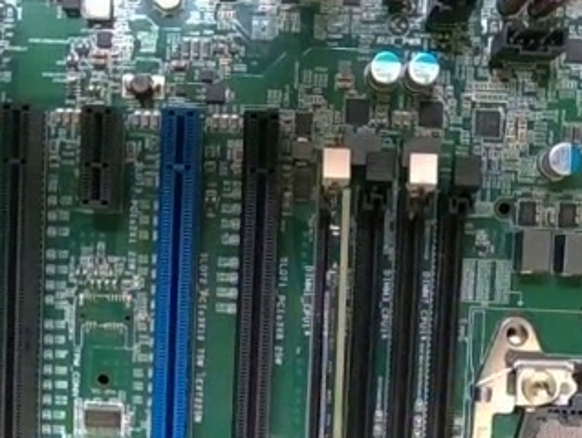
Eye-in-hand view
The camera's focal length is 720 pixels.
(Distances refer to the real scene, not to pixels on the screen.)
pixel (249,79)–pixel (193,109) distance	1.9 cm.
pixel (363,415)–pixel (79,275) distance	8.3 cm.
pixel (363,415) observed depth	18.4 cm.
spatial distance pixel (17,431) to pixel (235,404)	5.6 cm.
estimated depth of pixel (37,66)	19.0 cm.
